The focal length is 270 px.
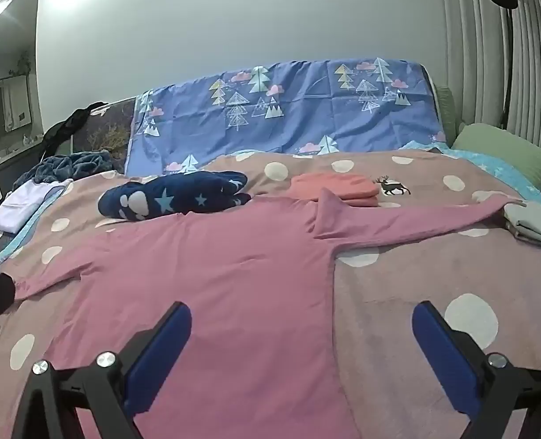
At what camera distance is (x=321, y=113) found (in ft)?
3.667

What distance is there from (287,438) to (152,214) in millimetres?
545

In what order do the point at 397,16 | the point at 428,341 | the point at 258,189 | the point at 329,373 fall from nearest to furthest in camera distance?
the point at 428,341 → the point at 329,373 → the point at 258,189 → the point at 397,16

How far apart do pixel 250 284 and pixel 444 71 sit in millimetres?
1660

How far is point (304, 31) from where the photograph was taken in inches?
45.49

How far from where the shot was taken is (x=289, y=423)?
0.577 feet

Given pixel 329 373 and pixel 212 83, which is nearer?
pixel 329 373

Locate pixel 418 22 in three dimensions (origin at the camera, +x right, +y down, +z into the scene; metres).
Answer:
(0.808, -1.155, 1.075)

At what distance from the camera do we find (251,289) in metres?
0.323

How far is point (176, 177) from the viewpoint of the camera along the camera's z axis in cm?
58.9

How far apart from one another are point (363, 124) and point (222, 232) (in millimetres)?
901

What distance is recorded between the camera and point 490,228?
12.85 inches

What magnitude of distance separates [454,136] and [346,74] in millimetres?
646

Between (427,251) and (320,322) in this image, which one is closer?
(320,322)

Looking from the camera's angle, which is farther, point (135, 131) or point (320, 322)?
point (135, 131)

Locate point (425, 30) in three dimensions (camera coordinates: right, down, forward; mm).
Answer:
(852, -1117, 1094)

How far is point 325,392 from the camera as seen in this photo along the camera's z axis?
19.5 cm

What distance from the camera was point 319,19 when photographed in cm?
112.3

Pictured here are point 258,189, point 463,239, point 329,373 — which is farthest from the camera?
point 258,189

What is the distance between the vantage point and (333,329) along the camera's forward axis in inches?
9.83

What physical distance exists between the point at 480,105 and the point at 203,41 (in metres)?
1.489

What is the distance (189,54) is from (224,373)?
1472mm

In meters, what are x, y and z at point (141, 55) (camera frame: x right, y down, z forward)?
(-0.755, -0.921, 1.203)
